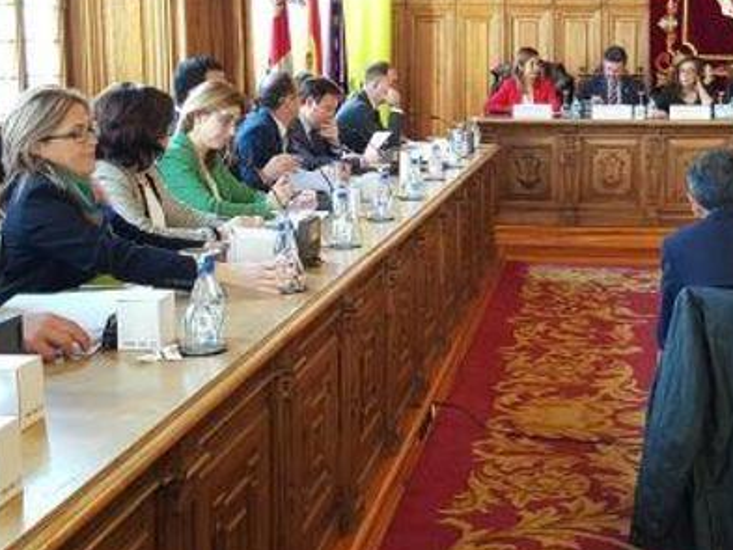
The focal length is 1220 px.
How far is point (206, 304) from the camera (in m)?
2.480
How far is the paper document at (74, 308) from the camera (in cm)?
250.2
